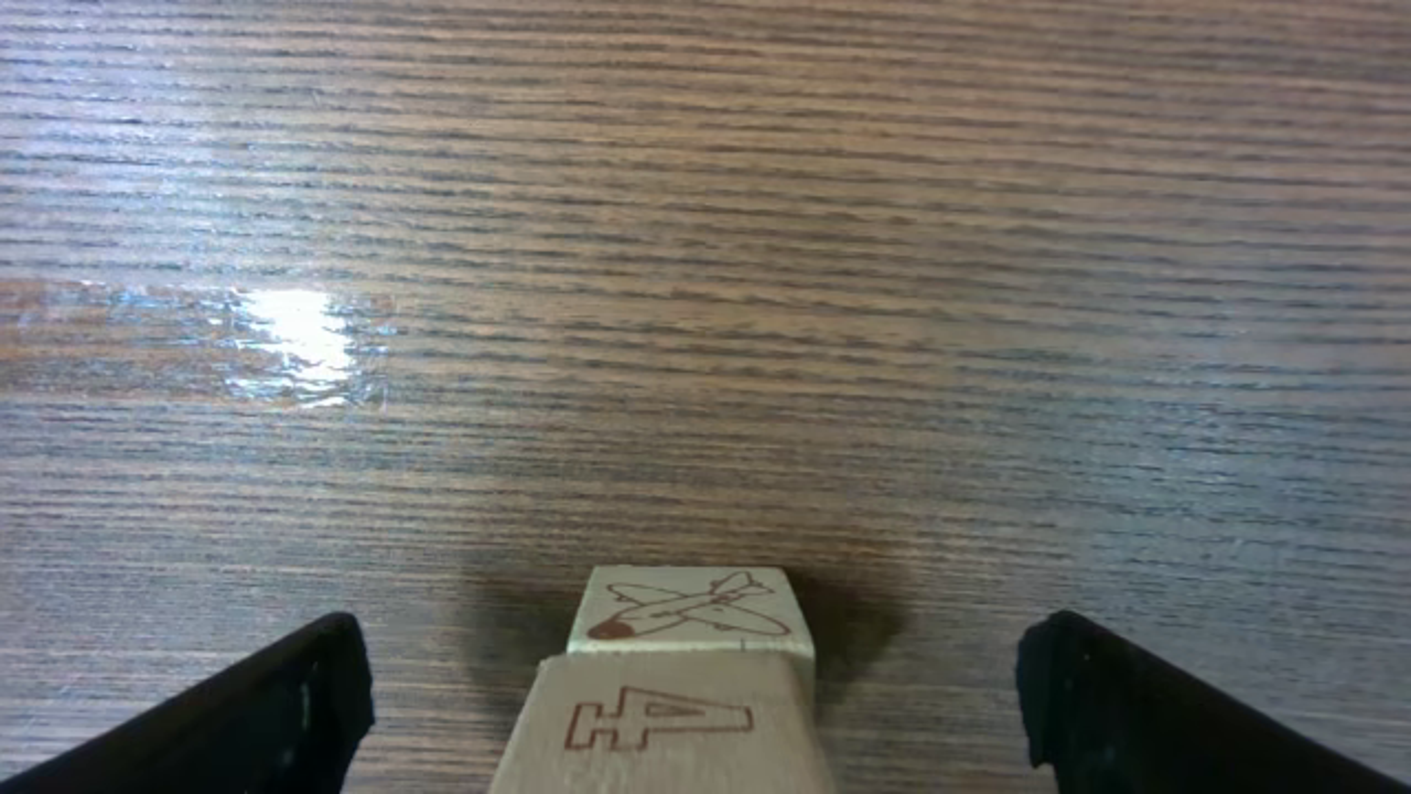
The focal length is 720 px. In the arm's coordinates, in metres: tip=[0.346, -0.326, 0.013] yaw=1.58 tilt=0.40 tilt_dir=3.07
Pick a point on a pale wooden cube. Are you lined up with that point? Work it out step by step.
Pale wooden cube: at (688, 724)
Spot straight below the gripper: (699, 652)
Offset right in the image ≈ -0.002 m
Offset up in the image ≈ 0.001 m
Image right, in the arm's axes = (cos(yaw), sin(yaw)) = (cos(1.58), sin(1.58)) = (-0.009, 1.000)
Image up, in the arm's axes = (-sin(yaw), cos(yaw)) = (-1.000, -0.009)
Move = offset right · image right + offset up · image up = -0.002 · (-0.009, 1.000) + 0.001 · (-1.000, -0.009) = (-0.001, -0.002) m
Target = tip + move = (0.346, -0.326) + (-0.001, -0.002) = (0.345, -0.328) m
Length of the move = √((-0.001)² + (-0.002)²) = 0.002 m
Lined up (within 0.02 m)? 0.002 < 0.02, so yes
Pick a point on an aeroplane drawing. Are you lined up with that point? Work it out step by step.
Aeroplane drawing: at (664, 607)
Spot straight below the gripper: (699, 652)
Offset right in the image ≈ -0.005 m
Offset up in the image ≈ 0.004 m
Image right, in the arm's axes = (cos(yaw), sin(yaw)) = (cos(1.58), sin(1.58)) = (-0.009, 1.000)
Image up, in the arm's axes = (-sin(yaw), cos(yaw)) = (-1.000, -0.009)
Move = offset right · image right + offset up · image up = -0.005 · (-0.009, 1.000) + 0.004 · (-1.000, -0.009) = (-0.004, -0.005) m
Target = tip + move = (0.346, -0.326) + (-0.004, -0.005) = (0.342, -0.331) m
Length of the move = √((-0.004)² + (-0.005)²) = 0.006 m
Lined up (within 0.02 m)? 0.006 < 0.02, so yes
